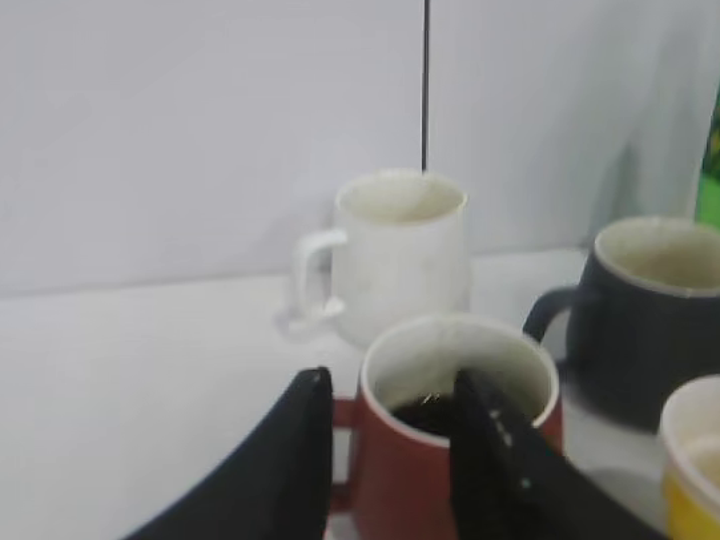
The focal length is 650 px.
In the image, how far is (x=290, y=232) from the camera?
0.478m

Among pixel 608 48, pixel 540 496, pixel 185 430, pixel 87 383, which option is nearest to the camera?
pixel 540 496

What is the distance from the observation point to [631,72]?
45.0 centimetres

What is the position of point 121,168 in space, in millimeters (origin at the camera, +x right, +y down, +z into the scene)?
(-158, -68, 438)

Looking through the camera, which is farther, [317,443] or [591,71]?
[591,71]

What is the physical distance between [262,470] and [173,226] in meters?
0.402

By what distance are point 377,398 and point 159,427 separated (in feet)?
0.468

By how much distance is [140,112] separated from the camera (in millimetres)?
421

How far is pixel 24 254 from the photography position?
46.0 centimetres

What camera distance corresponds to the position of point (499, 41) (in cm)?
42.6

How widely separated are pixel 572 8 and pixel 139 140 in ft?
0.973

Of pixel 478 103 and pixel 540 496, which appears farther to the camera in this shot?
pixel 478 103

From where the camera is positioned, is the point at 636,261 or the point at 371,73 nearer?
the point at 636,261

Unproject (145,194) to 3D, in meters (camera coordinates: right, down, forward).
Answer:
(-0.146, -0.051, 0.450)

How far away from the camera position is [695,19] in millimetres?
437

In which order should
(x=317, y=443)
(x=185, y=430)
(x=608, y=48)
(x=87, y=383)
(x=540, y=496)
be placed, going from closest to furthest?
(x=540, y=496) < (x=317, y=443) < (x=185, y=430) < (x=87, y=383) < (x=608, y=48)

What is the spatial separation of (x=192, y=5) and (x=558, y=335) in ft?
0.986

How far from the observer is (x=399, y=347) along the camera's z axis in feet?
0.954

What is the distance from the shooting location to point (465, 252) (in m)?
0.397

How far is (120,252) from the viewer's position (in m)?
0.469

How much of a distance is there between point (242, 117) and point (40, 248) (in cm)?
16.8

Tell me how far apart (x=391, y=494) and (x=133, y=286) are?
0.997ft

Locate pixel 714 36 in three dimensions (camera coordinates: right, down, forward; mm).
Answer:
(245, -162, 445)
